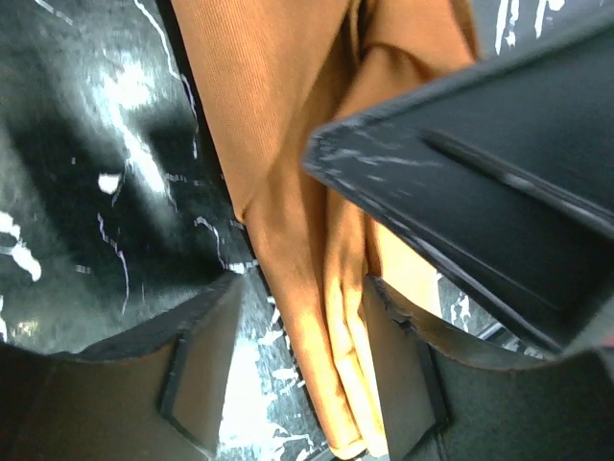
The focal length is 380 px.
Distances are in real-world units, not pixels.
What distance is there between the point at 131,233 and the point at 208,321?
0.045 m

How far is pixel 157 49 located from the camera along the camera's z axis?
108 mm

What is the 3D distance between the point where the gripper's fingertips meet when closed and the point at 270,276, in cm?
1.4

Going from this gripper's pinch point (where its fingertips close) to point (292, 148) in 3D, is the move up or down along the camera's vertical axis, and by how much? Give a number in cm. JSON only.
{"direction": "up", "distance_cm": 5.0}

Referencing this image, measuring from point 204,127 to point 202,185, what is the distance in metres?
0.020

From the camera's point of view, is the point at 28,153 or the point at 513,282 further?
the point at 28,153

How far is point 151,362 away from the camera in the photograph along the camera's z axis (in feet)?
0.213

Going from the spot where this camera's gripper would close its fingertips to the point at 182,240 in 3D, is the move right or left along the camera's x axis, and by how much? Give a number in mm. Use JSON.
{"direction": "left", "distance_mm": 43}

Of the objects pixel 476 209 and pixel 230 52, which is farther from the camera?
pixel 230 52

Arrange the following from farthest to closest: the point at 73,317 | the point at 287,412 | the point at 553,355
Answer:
1. the point at 287,412
2. the point at 73,317
3. the point at 553,355

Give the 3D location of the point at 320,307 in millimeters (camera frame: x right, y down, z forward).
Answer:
(5, 32, 164)

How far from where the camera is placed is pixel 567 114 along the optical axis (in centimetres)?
7.1

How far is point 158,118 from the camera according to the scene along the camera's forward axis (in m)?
0.115

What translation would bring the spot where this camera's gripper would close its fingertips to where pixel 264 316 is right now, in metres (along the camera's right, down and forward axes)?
(-0.018, 0.018, 0.019)

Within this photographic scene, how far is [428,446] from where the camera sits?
76 millimetres

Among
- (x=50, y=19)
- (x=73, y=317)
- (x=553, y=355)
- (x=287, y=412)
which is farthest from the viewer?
(x=287, y=412)

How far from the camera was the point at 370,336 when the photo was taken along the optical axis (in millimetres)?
140

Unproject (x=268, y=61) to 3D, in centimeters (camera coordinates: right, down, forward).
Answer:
(-1.2, -5.0, 10.9)

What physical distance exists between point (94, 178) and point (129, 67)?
3.4 cm

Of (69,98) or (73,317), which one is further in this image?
(73,317)

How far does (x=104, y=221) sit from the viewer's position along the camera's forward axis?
0.117m

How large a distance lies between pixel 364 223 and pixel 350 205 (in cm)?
1.1

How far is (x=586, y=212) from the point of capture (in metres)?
0.071

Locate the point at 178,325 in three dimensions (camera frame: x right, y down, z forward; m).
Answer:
(-0.031, 0.022, 0.090)

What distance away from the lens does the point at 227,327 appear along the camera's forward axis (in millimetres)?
127

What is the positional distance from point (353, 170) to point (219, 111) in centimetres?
4.6

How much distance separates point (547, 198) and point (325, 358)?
0.129 m
